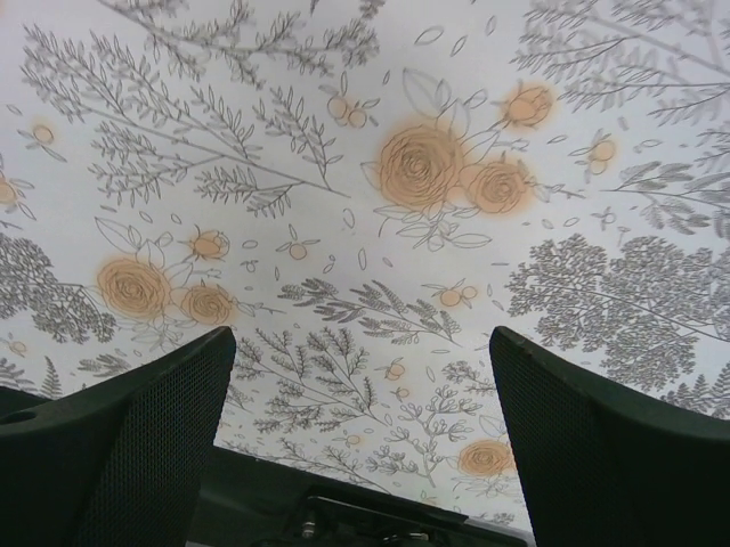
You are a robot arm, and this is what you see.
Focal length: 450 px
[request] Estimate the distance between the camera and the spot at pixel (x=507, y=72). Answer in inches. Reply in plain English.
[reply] It's about 7.8 in away.
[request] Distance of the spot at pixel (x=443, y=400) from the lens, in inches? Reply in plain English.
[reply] The spot at pixel (x=443, y=400) sits about 11.6 in away.
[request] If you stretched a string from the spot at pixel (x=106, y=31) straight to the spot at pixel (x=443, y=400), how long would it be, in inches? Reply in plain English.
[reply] That's roughly 10.5 in.
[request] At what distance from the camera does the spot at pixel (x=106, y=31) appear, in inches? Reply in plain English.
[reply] 7.4 in from the camera.
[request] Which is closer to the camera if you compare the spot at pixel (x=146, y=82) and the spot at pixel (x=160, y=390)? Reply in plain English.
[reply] the spot at pixel (x=160, y=390)
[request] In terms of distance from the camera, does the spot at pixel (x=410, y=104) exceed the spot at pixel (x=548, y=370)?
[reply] Yes.
